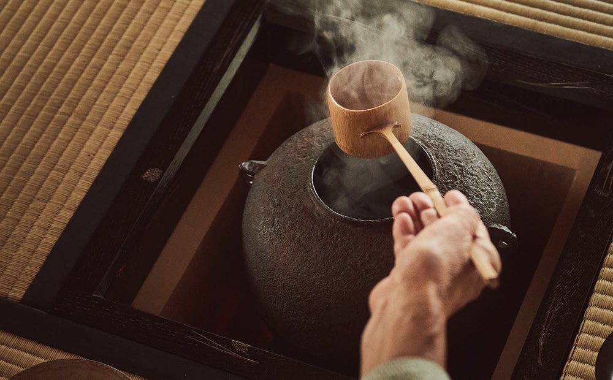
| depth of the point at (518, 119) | 123.0 cm. |
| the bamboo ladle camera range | 94.1 cm. |
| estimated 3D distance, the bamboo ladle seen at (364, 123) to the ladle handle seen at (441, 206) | 17.2 cm. |
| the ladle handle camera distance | 80.1 cm. |
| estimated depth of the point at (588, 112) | 114.3 cm. |
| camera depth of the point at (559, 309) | 96.0 cm. |
